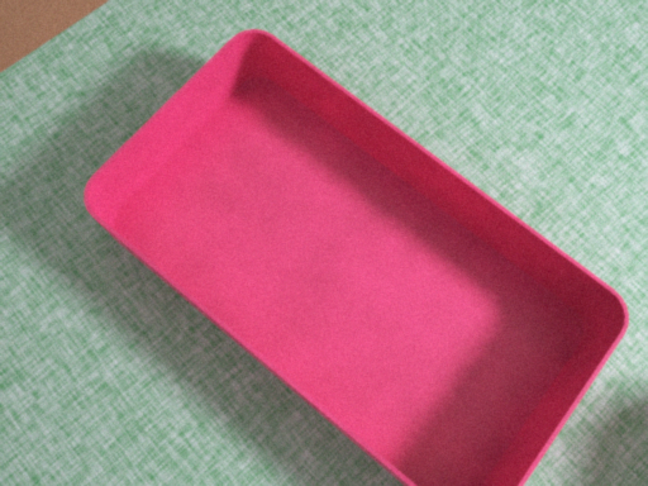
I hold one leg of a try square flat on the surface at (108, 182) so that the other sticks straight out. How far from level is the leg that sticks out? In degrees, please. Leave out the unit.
0

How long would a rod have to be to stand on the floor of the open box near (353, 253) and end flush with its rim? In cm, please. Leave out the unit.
5.3

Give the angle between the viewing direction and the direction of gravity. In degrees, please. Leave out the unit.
16

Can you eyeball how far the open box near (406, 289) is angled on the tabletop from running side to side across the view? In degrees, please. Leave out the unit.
39

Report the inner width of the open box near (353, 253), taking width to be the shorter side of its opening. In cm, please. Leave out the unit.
15.4

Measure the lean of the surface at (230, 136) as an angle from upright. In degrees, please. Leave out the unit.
90

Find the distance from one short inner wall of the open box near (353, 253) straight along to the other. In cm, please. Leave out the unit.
28.8

